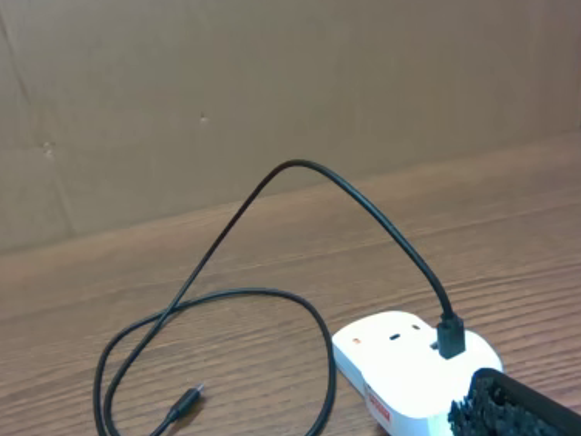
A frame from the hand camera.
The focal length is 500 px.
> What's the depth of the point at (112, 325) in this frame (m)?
0.436
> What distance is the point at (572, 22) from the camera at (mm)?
636
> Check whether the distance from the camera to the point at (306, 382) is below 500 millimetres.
Yes.
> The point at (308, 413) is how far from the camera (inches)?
12.9
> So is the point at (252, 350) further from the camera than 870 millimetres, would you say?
No.
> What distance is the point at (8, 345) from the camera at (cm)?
42.5
